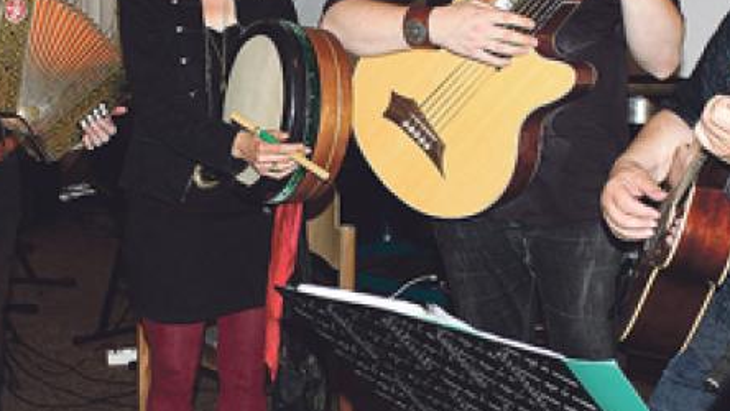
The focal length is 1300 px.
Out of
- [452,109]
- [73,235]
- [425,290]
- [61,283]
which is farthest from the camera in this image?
[73,235]

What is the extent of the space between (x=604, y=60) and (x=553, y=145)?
0.72 feet

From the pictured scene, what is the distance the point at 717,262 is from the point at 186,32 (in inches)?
57.3

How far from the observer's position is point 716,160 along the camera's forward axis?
2209mm

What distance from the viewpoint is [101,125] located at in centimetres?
327

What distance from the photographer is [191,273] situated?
3.17 meters

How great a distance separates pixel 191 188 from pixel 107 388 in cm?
202

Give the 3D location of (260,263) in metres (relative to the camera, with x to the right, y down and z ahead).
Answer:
(-0.26, 0.15, 3.28)

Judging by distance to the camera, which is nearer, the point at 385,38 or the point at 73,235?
the point at 385,38

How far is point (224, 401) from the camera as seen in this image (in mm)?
3343

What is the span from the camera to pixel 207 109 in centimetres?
313

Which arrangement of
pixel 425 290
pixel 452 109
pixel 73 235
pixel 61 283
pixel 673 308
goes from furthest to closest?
pixel 73 235 → pixel 61 283 → pixel 425 290 → pixel 452 109 → pixel 673 308

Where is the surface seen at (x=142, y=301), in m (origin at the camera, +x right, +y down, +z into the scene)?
(-0.55, 0.24, 3.22)

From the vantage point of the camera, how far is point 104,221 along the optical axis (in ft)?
25.4

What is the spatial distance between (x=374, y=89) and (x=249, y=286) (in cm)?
59

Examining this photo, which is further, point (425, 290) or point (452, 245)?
point (425, 290)

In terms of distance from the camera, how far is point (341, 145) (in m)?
3.09

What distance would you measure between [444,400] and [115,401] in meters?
2.94

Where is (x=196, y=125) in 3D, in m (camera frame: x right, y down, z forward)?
(-0.39, -0.19, 3.02)

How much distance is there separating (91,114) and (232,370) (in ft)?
2.43

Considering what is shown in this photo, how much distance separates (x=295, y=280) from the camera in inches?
131

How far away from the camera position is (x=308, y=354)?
138 inches

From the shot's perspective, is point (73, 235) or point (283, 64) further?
point (73, 235)
